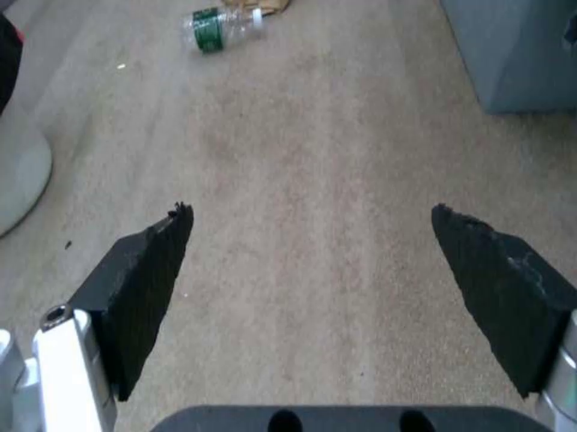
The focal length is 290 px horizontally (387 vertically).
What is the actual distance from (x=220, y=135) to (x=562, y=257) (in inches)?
20.06

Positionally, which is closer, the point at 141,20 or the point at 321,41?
the point at 321,41

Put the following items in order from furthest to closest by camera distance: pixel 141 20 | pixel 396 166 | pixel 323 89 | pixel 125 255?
1. pixel 141 20
2. pixel 323 89
3. pixel 396 166
4. pixel 125 255

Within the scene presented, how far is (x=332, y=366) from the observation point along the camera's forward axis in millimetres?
333

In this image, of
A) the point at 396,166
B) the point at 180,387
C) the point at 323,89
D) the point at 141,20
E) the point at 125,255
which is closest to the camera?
the point at 125,255

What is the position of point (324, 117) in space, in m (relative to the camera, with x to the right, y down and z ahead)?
(0.064, -0.131, 0.514)

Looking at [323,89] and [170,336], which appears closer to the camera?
[170,336]

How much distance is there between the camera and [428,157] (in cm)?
44.6

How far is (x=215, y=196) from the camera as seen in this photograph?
46.5 centimetres

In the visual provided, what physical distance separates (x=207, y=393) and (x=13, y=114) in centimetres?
48.1

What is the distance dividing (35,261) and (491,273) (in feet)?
1.912

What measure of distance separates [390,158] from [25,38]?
989mm

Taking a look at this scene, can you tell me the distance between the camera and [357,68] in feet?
1.848

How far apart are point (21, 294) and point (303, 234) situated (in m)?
0.418

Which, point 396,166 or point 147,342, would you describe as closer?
point 147,342

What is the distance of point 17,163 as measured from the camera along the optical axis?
48.8cm

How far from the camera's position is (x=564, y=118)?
444 mm

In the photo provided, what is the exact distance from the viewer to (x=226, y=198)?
460mm

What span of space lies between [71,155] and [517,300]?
68.2cm

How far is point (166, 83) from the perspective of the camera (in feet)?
2.035

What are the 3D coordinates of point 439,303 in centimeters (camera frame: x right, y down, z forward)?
(18.1, 7.9, 34.8)

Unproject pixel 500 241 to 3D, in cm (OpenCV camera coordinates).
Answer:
(6.7, 0.6, 9.1)

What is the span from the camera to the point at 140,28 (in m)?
0.746
